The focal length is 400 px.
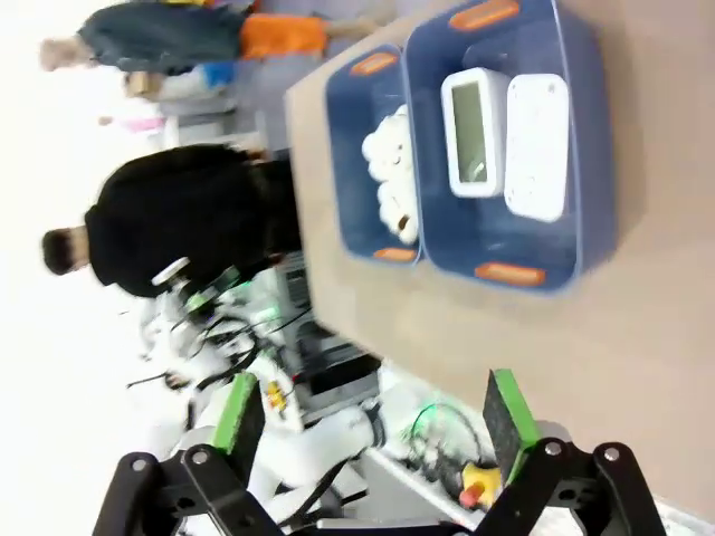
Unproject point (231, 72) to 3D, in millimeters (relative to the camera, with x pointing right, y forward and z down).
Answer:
(-1660, 4704, -2678)

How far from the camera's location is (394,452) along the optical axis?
0.973 meters

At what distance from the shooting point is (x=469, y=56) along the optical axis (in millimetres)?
422

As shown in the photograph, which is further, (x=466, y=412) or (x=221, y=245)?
(x=221, y=245)

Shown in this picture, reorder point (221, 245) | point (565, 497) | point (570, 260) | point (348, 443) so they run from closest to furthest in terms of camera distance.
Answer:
point (565, 497) → point (570, 260) → point (348, 443) → point (221, 245)

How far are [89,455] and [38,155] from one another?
11.461 feet

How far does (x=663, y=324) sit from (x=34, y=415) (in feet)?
17.175

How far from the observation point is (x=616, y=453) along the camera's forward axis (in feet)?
0.274

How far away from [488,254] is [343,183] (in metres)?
0.256

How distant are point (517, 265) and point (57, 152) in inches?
197.73

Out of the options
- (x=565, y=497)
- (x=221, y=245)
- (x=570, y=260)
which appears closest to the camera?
(x=565, y=497)

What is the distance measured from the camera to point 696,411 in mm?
274

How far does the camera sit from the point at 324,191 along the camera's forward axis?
84.9 centimetres

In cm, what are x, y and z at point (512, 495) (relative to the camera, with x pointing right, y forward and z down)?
(3.4, 7.6, 4.9)

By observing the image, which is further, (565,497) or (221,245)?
(221,245)

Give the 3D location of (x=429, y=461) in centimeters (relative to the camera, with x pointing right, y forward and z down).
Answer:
(17.8, 92.6, 46.4)

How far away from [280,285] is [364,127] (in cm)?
140.2

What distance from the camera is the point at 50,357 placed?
354.8cm

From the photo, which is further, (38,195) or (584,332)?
(38,195)

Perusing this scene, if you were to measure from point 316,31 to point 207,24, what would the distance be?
1.940 feet

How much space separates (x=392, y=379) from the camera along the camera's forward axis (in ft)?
3.421

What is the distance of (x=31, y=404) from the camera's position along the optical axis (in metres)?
3.350

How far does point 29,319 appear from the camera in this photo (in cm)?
341.2
